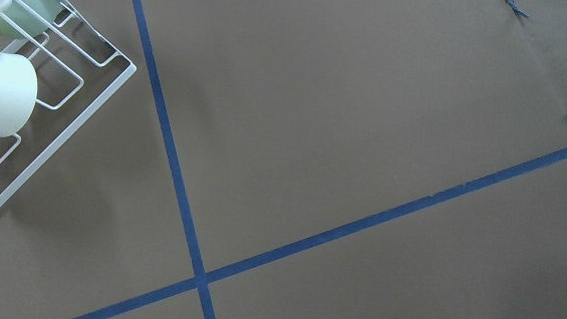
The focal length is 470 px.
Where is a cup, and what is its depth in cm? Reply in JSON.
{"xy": [9, 80], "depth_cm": 39.6}
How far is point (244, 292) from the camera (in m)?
0.435
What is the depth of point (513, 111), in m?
0.478
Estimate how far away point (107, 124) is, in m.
0.497
